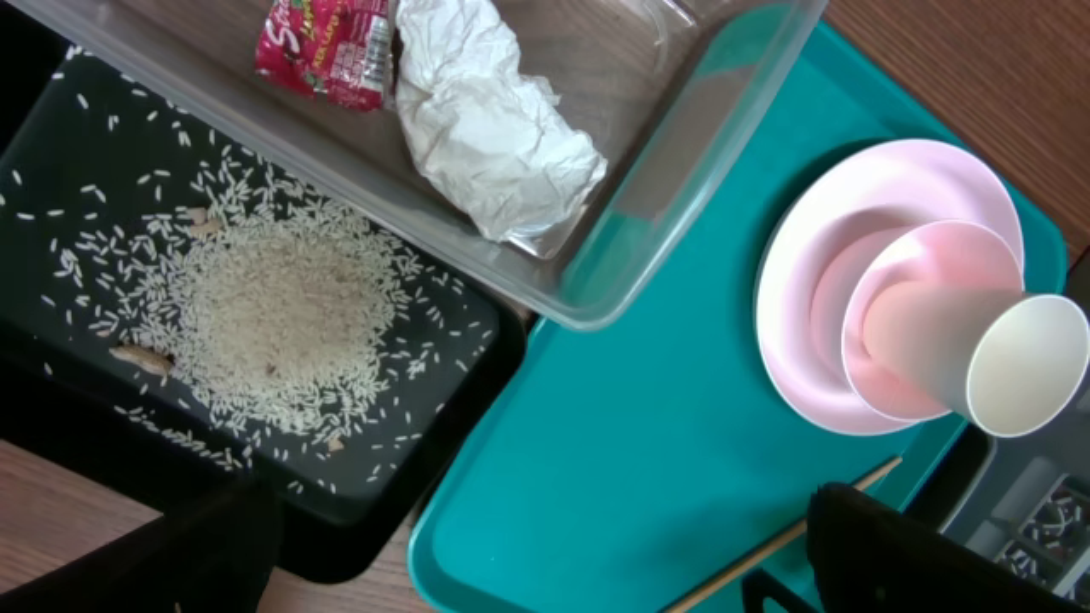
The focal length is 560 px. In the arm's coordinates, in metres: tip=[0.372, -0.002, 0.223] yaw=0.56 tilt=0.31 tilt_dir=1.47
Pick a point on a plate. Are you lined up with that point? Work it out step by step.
Plate: at (913, 181)
Spot straight below the gripper: (468, 283)
Gap right in the image ~ 0.264 m
Gap up in the image ~ 0.061 m
Image right, in the arm's axes = (cos(yaw), sin(yaw)) = (cos(0.56), sin(0.56)) = (0.847, 0.531)
Image up, in the arm's axes = (-sin(yaw), cos(yaw)) = (-0.531, 0.847)
Move = gap right * image right + gap up * image up = 0.264 * (0.847, 0.531) + 0.061 * (-0.531, 0.847) = (0.191, 0.192) m
Goal = tip + move = (0.372, -0.002) + (0.191, 0.192) = (0.563, 0.190) m
Length of the move = sqrt(0.191**2 + 0.192**2) = 0.271 m
Lined up (within 0.02 m)? 0.271 >= 0.02, so no
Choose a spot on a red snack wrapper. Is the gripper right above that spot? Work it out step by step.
Red snack wrapper: at (324, 45)
Spot straight below the gripper: (468, 283)
Gap right in the image ~ -0.067 m
Gap up in the image ~ 0.117 m
Image right, in the arm's axes = (cos(yaw), sin(yaw)) = (cos(0.56), sin(0.56)) = (0.847, 0.531)
Image up, in the arm's axes = (-sin(yaw), cos(yaw)) = (-0.531, 0.847)
Move = gap right * image right + gap up * image up = -0.067 * (0.847, 0.531) + 0.117 * (-0.531, 0.847) = (-0.119, 0.064) m
Goal = tip + move = (0.372, -0.002) + (-0.119, 0.064) = (0.253, 0.062) m
Length of the move = sqrt((-0.119)**2 + 0.064**2) = 0.135 m
Lined up (within 0.02 m)? 0.135 >= 0.02, so no
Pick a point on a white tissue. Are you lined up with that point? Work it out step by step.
White tissue: at (516, 167)
Spot straight below the gripper: (468, 283)
Gap right in the image ~ 0.020 m
Gap up in the image ~ 0.063 m
Image right, in the arm's axes = (cos(yaw), sin(yaw)) = (cos(0.56), sin(0.56)) = (0.847, 0.531)
Image up, in the arm's axes = (-sin(yaw), cos(yaw)) = (-0.531, 0.847)
Move = gap right * image right + gap up * image up = 0.020 * (0.847, 0.531) + 0.063 * (-0.531, 0.847) = (-0.017, 0.064) m
Goal = tip + move = (0.372, -0.002) + (-0.017, 0.064) = (0.355, 0.062) m
Length of the move = sqrt((-0.017)**2 + 0.064**2) = 0.066 m
Lined up (within 0.02 m)? 0.066 >= 0.02, so no
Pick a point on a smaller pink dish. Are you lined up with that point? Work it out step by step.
Smaller pink dish: at (947, 252)
Spot straight below the gripper: (468, 283)
Gap right in the image ~ 0.286 m
Gap up in the image ~ 0.019 m
Image right, in the arm's axes = (cos(yaw), sin(yaw)) = (cos(0.56), sin(0.56)) = (0.847, 0.531)
Image up, in the arm's axes = (-sin(yaw), cos(yaw)) = (-0.531, 0.847)
Move = gap right * image right + gap up * image up = 0.286 * (0.847, 0.531) + 0.019 * (-0.531, 0.847) = (0.232, 0.168) m
Goal = tip + move = (0.372, -0.002) + (0.232, 0.168) = (0.604, 0.166) m
Length of the move = sqrt(0.232**2 + 0.168**2) = 0.286 m
Lined up (within 0.02 m)? 0.286 >= 0.02, so no
